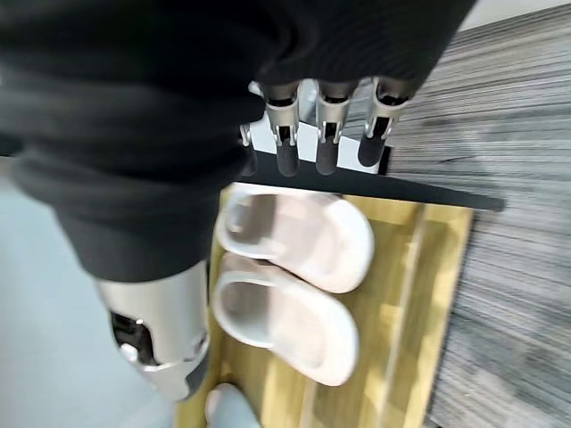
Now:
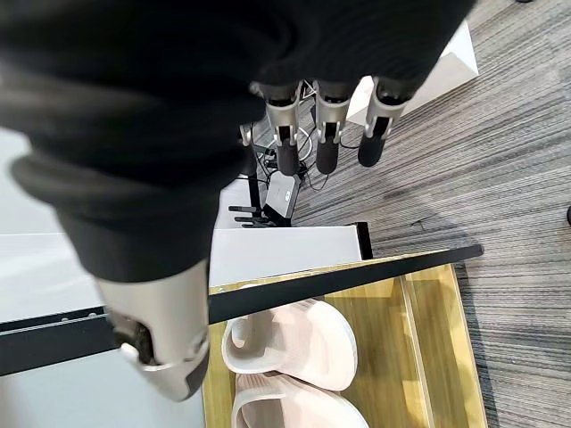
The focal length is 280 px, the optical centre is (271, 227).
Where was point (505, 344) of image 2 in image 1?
[481, 299]
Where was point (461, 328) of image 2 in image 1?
[449, 275]
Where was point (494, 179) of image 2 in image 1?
[556, 132]
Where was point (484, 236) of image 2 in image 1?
[512, 193]
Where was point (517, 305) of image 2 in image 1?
[512, 268]
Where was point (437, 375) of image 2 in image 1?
[409, 307]
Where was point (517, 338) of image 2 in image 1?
[495, 296]
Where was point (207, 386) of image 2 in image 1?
hidden
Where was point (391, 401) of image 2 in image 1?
[364, 317]
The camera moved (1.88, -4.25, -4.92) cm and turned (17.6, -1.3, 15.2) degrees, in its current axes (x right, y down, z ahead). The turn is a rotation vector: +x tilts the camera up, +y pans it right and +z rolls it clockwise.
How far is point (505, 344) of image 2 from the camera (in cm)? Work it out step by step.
In image 1: (481, 299)
Lens distortion: small
Corrected for the turn = (481, 299) rotated by (-17.6, 1.3, -15.2) degrees = (539, 333)
Shift in x = 539 - 505 = 34 px
Pixels from centre = 539 - 271 = 268 px
Depth = (focal length · move right - pixels from centre · move ahead) / shift = (280 · 1.88 - 268 · (-4.92)) / 34 = (526.4 - (-1318.56)) / 34 = 1844.96 / 34 = 54.3 cm
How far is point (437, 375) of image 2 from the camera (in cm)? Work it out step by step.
In image 1: (409, 307)
Lens distortion: small
Corrected for the turn = (409, 307) rotated by (-17.6, 1.3, -15.2) degrees = (466, 364)
Shift in x = 466 - 437 = 29 px
Pixels from centre = 466 - 271 = 195 px
Depth = (focal length · move right - pixels from centre · move ahead) / shift = (280 · 1.88 - 195 · (-4.92)) / 29 = (526.4 - (-959.4)) / 29 = 1485.8 / 29 = 51.2 cm
